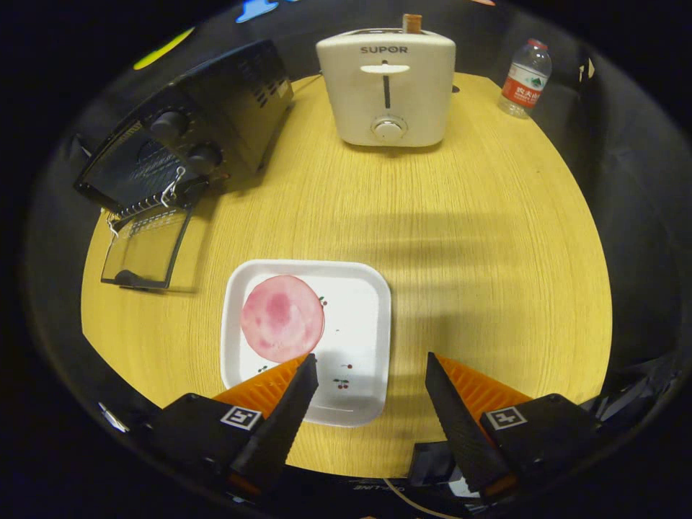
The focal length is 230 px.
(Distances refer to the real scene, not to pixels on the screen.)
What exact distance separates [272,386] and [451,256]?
0.17 meters

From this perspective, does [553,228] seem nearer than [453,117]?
Yes

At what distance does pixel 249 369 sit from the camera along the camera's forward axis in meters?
0.17

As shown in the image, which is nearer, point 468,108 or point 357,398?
point 357,398

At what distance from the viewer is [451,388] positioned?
0.09m

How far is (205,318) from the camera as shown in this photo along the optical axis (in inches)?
8.16

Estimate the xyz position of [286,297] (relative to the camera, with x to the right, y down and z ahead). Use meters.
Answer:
(-0.051, 0.036, 0.190)

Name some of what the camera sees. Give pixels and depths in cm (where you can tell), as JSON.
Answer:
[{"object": "toaster oven", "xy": [197, 136]}, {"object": "cream pop-up toaster", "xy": [385, 86]}, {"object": "round wooden table", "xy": [457, 238], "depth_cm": 18.9}, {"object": "water bottle", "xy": [525, 78]}, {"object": "white square plate", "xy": [360, 317], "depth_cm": 17.7}]

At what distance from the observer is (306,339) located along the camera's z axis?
0.17 meters

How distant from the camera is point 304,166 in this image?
258 millimetres

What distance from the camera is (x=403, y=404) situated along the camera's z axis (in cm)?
13.9

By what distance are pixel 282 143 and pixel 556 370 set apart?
17.55 inches

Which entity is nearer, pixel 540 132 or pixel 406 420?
pixel 406 420

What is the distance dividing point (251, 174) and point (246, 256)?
0.385ft

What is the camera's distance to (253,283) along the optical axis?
0.21 m

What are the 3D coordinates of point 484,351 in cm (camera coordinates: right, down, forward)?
(10.5, 8.3, 14.3)

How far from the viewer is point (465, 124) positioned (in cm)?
24.6

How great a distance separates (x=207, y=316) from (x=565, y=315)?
1.157 ft
